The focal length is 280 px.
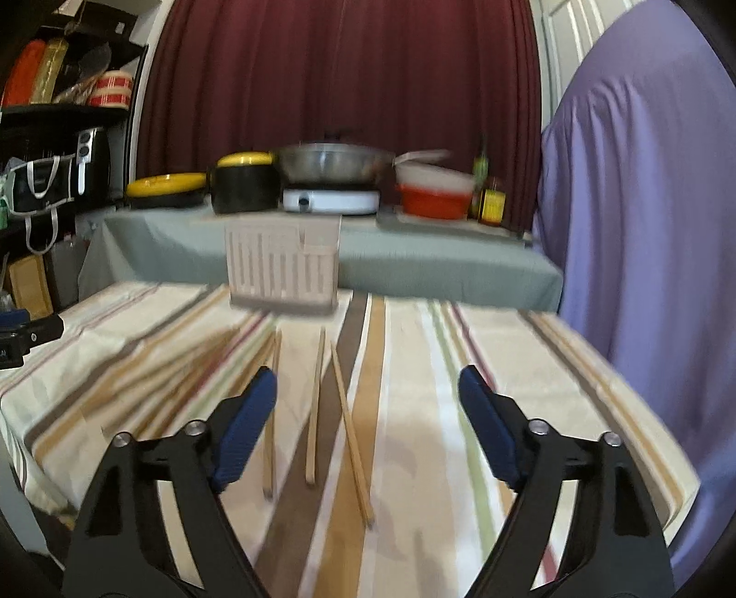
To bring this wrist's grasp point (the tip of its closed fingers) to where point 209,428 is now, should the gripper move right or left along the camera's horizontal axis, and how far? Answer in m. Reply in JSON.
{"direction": "left", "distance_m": 0.046}

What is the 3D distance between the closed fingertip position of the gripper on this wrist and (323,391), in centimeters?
16.8

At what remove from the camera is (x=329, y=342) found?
0.37 metres

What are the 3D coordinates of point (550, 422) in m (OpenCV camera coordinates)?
(0.192, 0.132, 0.233)

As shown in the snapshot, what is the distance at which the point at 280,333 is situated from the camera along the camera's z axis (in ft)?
1.24

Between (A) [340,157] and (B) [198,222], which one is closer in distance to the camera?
(A) [340,157]

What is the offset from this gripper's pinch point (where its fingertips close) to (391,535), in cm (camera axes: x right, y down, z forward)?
(1.4, 12.2, 0.9)

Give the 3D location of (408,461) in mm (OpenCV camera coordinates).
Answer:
(32, 134, 201)

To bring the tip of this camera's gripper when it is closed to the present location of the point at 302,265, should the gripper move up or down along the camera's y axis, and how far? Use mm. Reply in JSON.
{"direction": "up", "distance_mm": 83}

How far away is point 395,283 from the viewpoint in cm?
57.7

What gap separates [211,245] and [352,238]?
0.33m

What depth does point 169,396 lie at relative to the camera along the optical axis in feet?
0.75

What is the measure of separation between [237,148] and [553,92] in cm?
135.1

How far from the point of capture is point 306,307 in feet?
1.42

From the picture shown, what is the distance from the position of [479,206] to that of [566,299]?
0.33m

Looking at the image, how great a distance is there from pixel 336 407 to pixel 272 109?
3.798 feet

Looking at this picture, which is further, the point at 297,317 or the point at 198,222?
the point at 198,222

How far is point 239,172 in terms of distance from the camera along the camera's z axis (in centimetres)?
64.9

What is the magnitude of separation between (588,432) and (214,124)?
56.89 inches

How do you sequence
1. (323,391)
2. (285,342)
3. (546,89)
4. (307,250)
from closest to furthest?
(323,391)
(285,342)
(307,250)
(546,89)

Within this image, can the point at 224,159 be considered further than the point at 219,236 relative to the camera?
Yes

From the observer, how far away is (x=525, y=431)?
2.64 inches

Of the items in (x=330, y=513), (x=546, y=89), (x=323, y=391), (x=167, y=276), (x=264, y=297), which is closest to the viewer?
(x=330, y=513)

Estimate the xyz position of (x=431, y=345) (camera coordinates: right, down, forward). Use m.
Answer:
(0.086, 0.066, 0.380)

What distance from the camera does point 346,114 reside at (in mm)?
909

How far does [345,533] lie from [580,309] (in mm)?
668

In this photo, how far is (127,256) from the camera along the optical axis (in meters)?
0.62
